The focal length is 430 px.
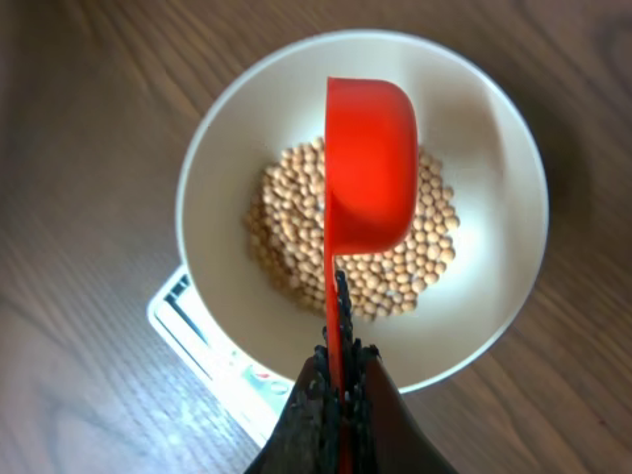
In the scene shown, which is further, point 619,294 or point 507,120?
point 619,294

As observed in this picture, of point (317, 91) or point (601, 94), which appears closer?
point (317, 91)

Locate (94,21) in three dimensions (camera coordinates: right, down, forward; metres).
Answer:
(-0.178, -0.173, 0.345)

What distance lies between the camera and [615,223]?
0.869ft

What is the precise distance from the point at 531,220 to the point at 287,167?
0.450 ft

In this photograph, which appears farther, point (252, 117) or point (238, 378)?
point (238, 378)

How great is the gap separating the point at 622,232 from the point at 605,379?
9.3 cm

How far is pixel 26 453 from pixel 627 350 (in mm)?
419

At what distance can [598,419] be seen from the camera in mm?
256

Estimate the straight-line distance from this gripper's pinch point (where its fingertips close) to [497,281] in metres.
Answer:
0.135

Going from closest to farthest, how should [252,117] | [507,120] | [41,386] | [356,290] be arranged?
[507,120] < [252,117] < [356,290] < [41,386]

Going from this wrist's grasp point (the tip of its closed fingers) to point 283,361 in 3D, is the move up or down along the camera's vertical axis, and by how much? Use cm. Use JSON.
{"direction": "down", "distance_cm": 2.3}

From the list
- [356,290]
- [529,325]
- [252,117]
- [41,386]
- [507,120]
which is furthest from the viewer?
[41,386]

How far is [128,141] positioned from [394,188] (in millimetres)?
286

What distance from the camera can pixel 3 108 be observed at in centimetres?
35.2

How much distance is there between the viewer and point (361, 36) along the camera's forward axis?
20.0 centimetres

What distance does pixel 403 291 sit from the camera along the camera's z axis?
0.242m

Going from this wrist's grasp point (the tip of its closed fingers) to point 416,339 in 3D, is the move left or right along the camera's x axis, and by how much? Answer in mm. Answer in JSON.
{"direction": "right", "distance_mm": 48}

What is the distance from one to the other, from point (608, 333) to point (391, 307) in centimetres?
14.2

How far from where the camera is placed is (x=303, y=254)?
252mm

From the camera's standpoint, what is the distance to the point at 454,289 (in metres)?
0.229

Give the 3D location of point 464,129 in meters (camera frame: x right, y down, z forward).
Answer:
(0.076, -0.055, 0.217)

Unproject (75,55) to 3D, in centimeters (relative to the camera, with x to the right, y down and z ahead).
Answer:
(-19.2, -14.5, 34.5)

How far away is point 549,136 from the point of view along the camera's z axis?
277mm

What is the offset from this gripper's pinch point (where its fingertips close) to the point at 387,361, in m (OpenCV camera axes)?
(0.032, 0.027, 0.114)

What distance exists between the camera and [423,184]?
0.244 metres

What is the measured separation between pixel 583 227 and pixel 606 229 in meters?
0.014
